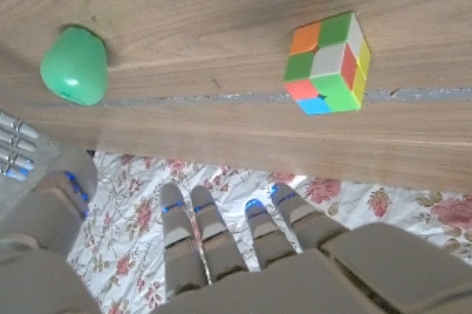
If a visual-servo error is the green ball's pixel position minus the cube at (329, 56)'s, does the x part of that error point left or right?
Left
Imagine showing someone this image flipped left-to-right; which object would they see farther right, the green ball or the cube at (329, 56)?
The green ball
